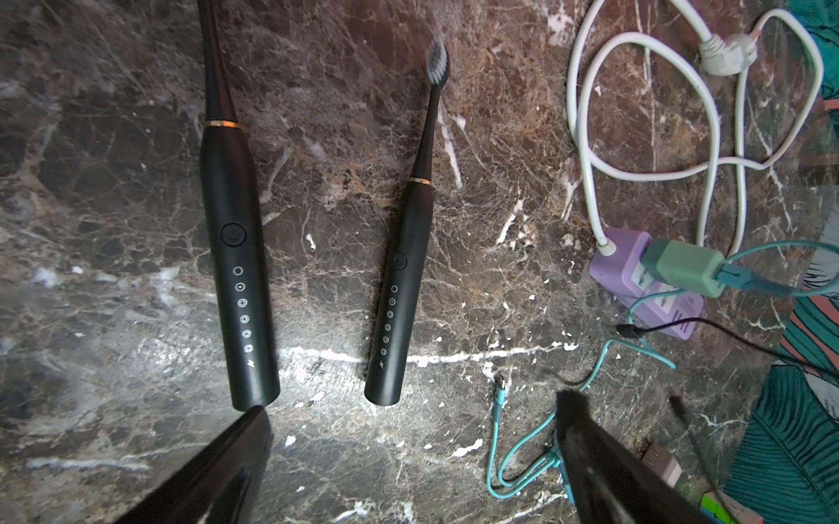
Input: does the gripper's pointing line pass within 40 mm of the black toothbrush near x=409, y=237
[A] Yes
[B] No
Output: A
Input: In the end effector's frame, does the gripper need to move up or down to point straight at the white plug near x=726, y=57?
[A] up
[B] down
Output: A
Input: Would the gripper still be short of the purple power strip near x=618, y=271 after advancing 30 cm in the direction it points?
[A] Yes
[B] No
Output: B
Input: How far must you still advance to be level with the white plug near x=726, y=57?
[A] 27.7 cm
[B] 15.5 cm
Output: A
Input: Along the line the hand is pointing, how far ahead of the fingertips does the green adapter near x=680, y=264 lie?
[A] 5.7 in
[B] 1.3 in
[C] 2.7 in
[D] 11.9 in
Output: A
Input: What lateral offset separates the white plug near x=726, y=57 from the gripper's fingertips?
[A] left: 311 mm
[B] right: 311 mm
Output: B
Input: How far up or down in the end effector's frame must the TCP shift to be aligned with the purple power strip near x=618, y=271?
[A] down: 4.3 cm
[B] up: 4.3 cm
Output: A
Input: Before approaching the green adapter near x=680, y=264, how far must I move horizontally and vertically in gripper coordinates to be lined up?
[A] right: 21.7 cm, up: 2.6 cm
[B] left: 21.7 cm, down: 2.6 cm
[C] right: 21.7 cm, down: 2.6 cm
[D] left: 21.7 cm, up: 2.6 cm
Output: C
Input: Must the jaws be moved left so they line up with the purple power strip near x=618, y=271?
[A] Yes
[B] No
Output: B
